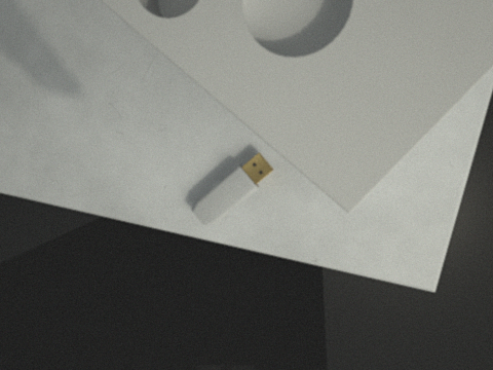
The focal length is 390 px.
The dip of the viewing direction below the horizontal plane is 76°.
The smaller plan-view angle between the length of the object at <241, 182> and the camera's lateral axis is 41°.
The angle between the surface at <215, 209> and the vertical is 90°.
